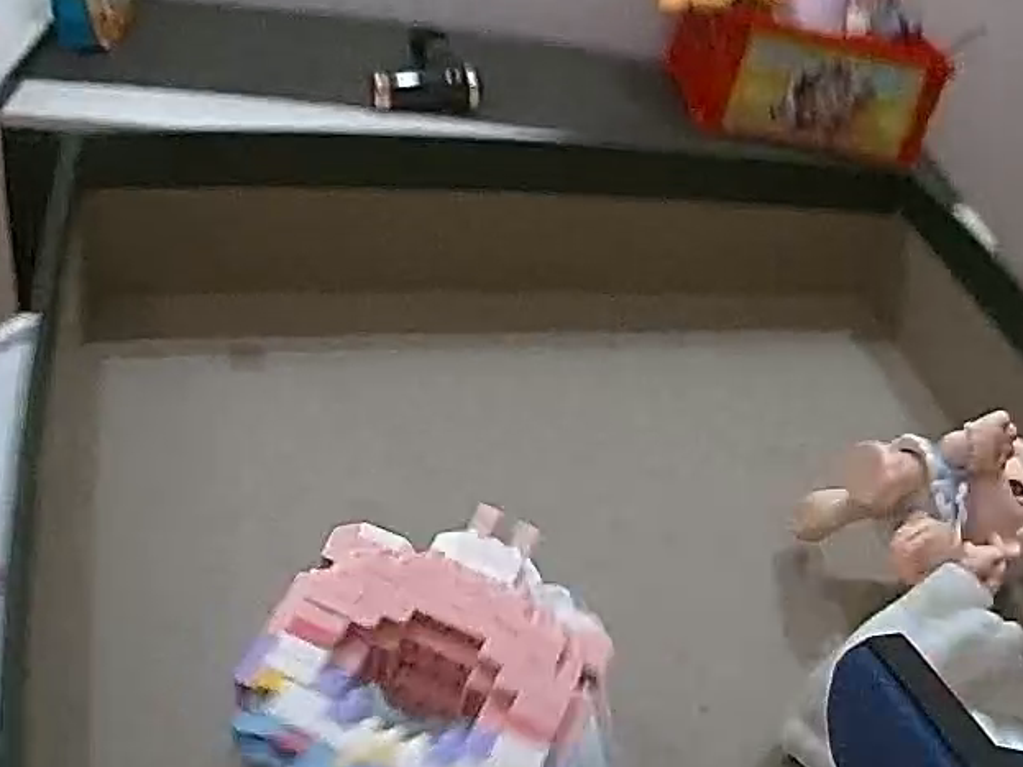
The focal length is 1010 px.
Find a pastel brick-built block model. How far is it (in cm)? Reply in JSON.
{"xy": [411, 697], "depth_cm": 14.3}
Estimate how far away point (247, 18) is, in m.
1.27
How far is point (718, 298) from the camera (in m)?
0.32
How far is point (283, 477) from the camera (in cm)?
25.0
